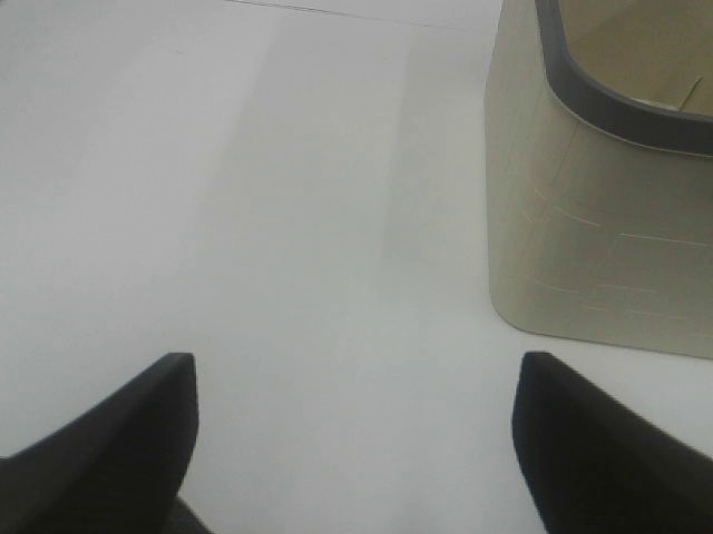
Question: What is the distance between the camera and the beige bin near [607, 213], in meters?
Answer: Approx. 0.297 m.

